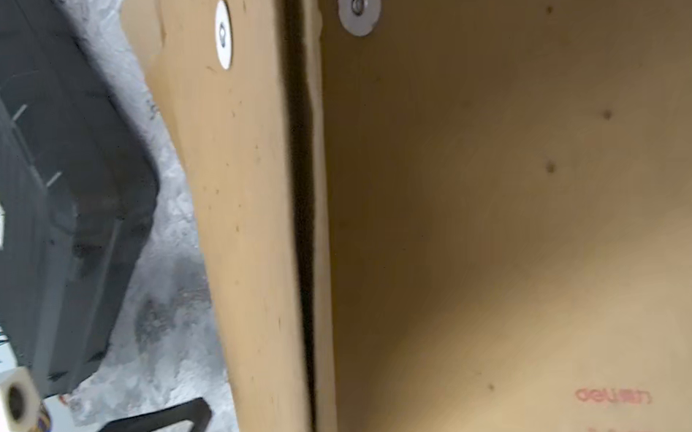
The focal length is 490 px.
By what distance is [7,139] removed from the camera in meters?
0.36

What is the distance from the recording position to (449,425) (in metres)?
0.24

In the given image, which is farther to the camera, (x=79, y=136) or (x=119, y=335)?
(x=119, y=335)

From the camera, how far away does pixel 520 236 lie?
0.629ft

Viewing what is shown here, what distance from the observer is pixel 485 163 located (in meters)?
0.19

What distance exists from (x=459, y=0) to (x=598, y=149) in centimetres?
6.9

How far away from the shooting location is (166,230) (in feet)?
1.29

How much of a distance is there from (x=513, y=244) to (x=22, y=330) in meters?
0.50

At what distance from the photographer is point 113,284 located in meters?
0.43

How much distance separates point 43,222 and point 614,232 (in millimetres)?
364

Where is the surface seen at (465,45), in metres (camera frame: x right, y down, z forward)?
(0.044, -0.059, 0.187)

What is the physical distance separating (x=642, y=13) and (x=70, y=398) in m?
0.84

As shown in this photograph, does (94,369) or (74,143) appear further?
(94,369)

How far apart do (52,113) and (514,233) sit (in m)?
0.33

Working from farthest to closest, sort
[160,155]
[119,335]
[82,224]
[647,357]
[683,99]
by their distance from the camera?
[119,335] > [160,155] > [82,224] > [647,357] > [683,99]

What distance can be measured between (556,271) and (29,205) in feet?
1.21

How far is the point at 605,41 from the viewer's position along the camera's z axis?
15.8cm

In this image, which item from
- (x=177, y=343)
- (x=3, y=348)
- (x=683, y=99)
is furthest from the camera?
(x=3, y=348)

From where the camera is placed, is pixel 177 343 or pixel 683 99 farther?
pixel 177 343

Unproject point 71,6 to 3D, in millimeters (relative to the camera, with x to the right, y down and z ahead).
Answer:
(-236, -168, 412)

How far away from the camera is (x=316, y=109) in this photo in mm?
82

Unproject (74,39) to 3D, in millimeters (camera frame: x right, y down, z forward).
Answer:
(-232, -140, 406)

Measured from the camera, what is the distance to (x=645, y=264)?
167 mm
